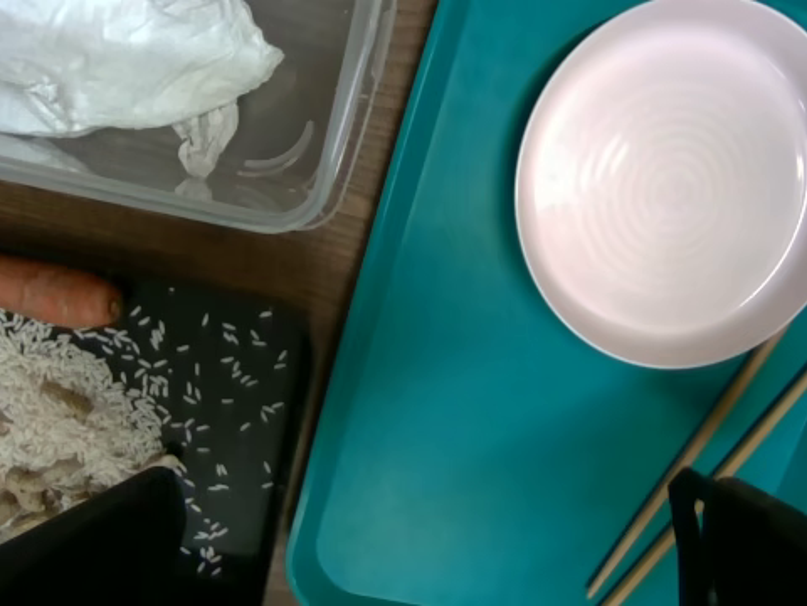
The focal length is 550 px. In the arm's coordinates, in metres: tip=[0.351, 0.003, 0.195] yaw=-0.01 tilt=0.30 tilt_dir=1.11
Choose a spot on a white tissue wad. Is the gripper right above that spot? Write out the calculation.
White tissue wad: at (71, 68)
Where the gripper would land: (393, 300)
Offset right in the picture: about -0.130 m
Offset up in the picture: about 0.103 m
Picture right, in the arm's axes = (cos(yaw), sin(yaw)) = (cos(-0.01), sin(-0.01)) = (1.000, -0.010)
Picture up, in the arm's axes = (-sin(yaw), cos(yaw)) = (0.010, 1.000)
Move = offset right * picture right + offset up * picture up = -0.130 * (1.000, -0.010) + 0.103 * (0.010, 1.000) = (-0.129, 0.104) m
Target = tip + move = (0.351, 0.003) + (-0.129, 0.104) = (0.222, 0.107) m
Distance to move = sqrt((-0.129)^2 + 0.104^2) = 0.166 m
Lined up (within 0.02 m)? 0.166 >= 0.02, so no
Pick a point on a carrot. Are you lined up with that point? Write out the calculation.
Carrot: at (58, 295)
Where the gripper would land: (393, 300)
Offset right in the picture: about -0.151 m
Offset up in the picture: about 0.008 m
Picture right, in the arm's axes = (cos(yaw), sin(yaw)) = (cos(-0.01), sin(-0.01)) = (1.000, -0.010)
Picture up, in the arm's axes = (-sin(yaw), cos(yaw)) = (0.010, 1.000)
Move = offset right * picture right + offset up * picture up = -0.151 * (1.000, -0.010) + 0.008 * (0.010, 1.000) = (-0.151, 0.010) m
Target = tip + move = (0.351, 0.003) + (-0.151, 0.010) = (0.200, 0.013) m
Distance to move = sqrt((-0.151)^2 + 0.010^2) = 0.151 m
Lined up (within 0.02 m)? 0.151 >= 0.02, so no
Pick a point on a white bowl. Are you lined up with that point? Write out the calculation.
White bowl: at (688, 175)
Where the gripper would land: (393, 300)
Offset right in the picture: about 0.157 m
Offset up in the picture: about 0.067 m
Picture right, in the arm's axes = (cos(yaw), sin(yaw)) = (cos(-0.01), sin(-0.01)) = (1.000, -0.010)
Picture up, in the arm's axes = (-sin(yaw), cos(yaw)) = (0.010, 1.000)
Move = offset right * picture right + offset up * picture up = 0.157 * (1.000, -0.010) + 0.067 * (0.010, 1.000) = (0.158, 0.065) m
Target = tip + move = (0.351, 0.003) + (0.158, 0.065) = (0.509, 0.068) m
Distance to move = sqrt(0.158^2 + 0.065^2) = 0.171 m
Lined up (within 0.02 m)? 0.171 >= 0.02, so no
